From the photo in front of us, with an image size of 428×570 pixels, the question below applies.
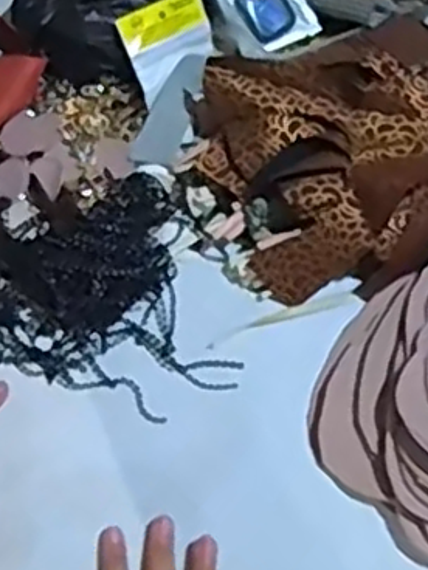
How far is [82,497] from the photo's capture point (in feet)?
2.020

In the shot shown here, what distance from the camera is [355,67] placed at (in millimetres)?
680

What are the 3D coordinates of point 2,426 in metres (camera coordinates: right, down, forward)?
(-0.147, 0.098, 0.621)

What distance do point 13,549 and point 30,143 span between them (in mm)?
299

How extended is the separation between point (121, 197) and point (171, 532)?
234mm

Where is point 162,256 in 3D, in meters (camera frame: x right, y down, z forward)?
(-0.039, -0.022, 0.673)

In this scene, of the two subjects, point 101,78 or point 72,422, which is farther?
point 101,78

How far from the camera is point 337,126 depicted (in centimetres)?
66.1

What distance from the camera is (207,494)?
623 mm

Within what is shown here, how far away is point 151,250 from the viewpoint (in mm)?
667

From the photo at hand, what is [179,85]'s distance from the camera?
69.1cm

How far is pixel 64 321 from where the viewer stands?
0.647 metres

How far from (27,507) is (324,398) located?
21.9cm

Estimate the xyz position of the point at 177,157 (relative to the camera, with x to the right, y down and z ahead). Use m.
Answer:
(-0.028, -0.101, 0.692)

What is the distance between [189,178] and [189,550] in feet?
0.871

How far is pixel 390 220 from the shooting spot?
0.647m

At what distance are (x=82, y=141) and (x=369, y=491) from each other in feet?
1.067

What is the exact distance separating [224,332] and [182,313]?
33 millimetres

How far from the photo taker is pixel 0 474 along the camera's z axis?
0.609 meters

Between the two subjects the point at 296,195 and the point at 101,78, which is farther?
the point at 101,78
